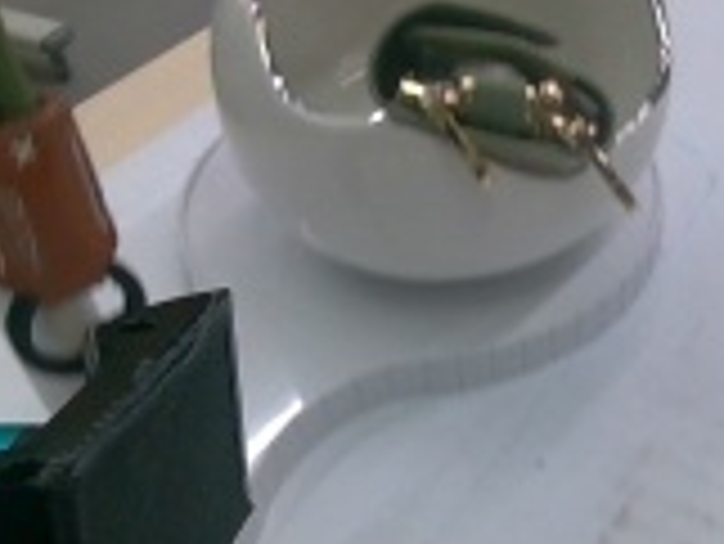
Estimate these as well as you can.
Query: how much further back is the bowl @ 438,213 compared to the brown sleeve @ 24,195
Reply in plain English.
Result: In this image, the bowl @ 438,213 is behind the brown sleeve @ 24,195 by roughly 8.1 centimeters.
Query: Depth to point 496,209, please. Reply in plain English.
Result: The distance between the lens and point 496,209 is 25.5 centimeters.
Query: Judging from the image, how far is the brown sleeve @ 24,195 from the bowl @ 438,213? Reply in plain English.
Result: The Euclidean distance from the brown sleeve @ 24,195 to the bowl @ 438,213 measures 11.2 centimeters.
Query: Distance from camera: which is greater, point 128,51 or point 137,258? Reply in plain English.
Result: Between point 137,258 and point 128,51, the one that lies farther from the camera is point 128,51.
Query: What's the distance from my viewpoint to point 721,96? Reply in plain English.
Result: From the lens, point 721,96 is about 39.4 centimeters away.
Query: Which is closer to where the photo was taken from, point 496,330 or point 469,159? Reply in plain English.
Result: Of point 496,330 and point 469,159, the lower depth value goes to point 469,159.
Query: For the log: distance between point 137,258 and point 721,96? Reply in plain English.
Result: The 3D distance between point 137,258 and point 721,96 comes to 23.9 centimeters.
